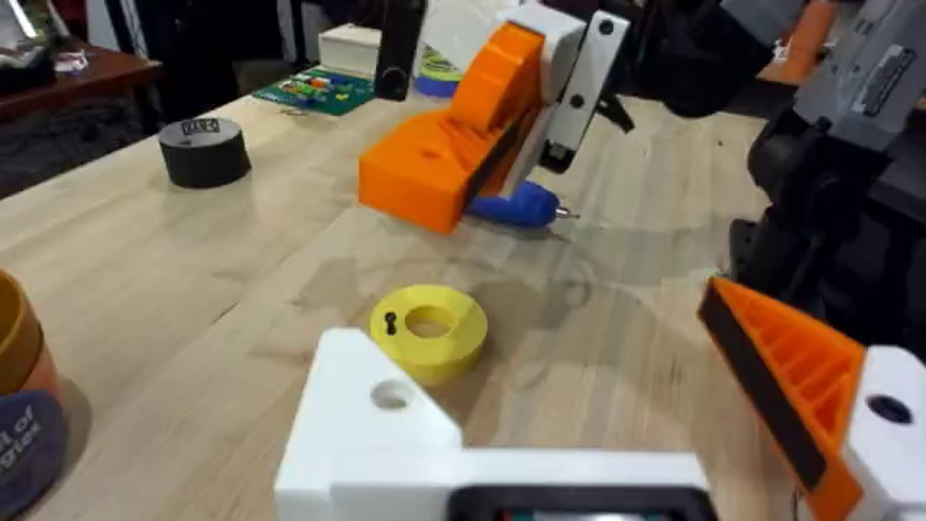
The black tape roll at [204, 151] — how wide is it in reality?
Options: 3.9 centimetres | 8.3 centimetres
8.3 centimetres
What's the camera's distance to the black tape roll at [204, 151]?
Options: 117.0 centimetres | 55.7 centimetres
55.7 centimetres
Tell me the distance from the viewpoint to the dark screw at [886, 405].
Options: 14.4 centimetres | 9.5 centimetres
14.4 centimetres
